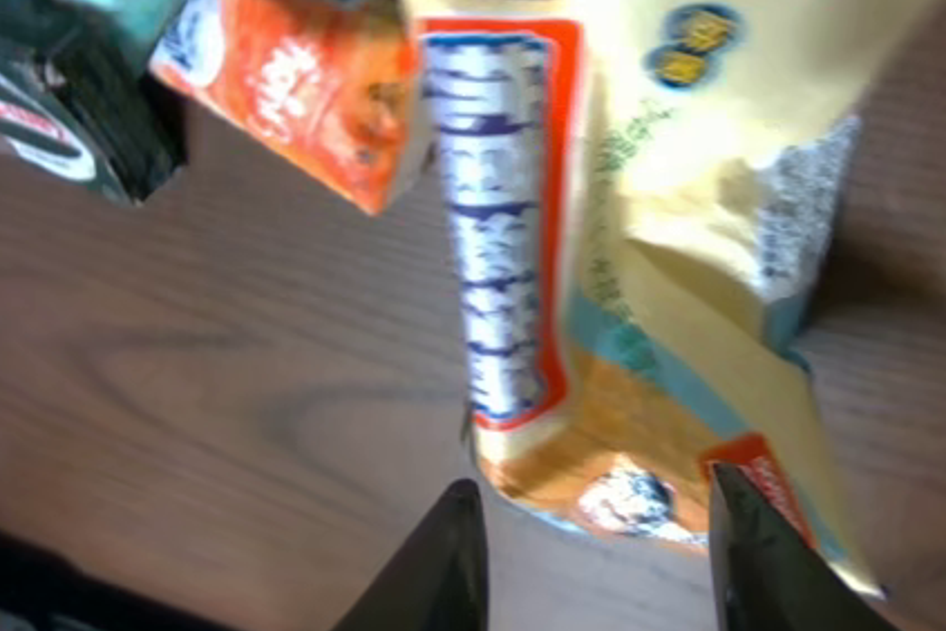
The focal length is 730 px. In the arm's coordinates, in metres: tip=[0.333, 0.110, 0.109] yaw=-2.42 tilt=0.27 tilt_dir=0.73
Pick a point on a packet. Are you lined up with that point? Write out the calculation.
Packet: at (282, 48)
Where the gripper would land: (675, 271)
Offset right in the picture ~ -0.093 m
Offset up in the picture ~ 0.047 m
Picture right, in the arm's axes = (cos(yaw), sin(yaw)) = (cos(-2.42), sin(-2.42)) = (-0.751, -0.661)
Picture up, in the arm's axes = (-sin(yaw), cos(yaw)) = (0.661, -0.751)
Move = offset right * picture right + offset up * picture up = -0.093 * (-0.751, -0.661) + 0.047 * (0.661, -0.751) = (0.101, 0.026) m
Goal = tip + move = (0.333, 0.110) + (0.101, 0.026) = (0.434, 0.136) m
Length of the move = sqrt(0.101**2 + 0.026**2) = 0.104 m
Lined up (within 0.02 m)? 0.104 >= 0.02, so no
